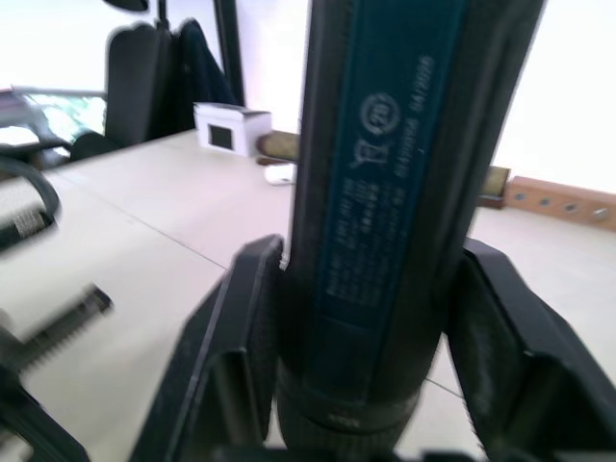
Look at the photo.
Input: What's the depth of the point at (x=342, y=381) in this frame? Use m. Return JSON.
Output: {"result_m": 0.079}
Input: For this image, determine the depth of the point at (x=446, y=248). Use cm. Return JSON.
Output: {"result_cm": 6.7}
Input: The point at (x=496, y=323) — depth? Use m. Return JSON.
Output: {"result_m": 0.061}
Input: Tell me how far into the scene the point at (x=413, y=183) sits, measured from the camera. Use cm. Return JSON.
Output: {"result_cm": 6.0}
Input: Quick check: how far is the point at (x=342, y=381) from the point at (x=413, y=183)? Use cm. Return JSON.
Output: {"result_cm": 4.5}
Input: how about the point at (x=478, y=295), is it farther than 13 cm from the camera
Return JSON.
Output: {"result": false}
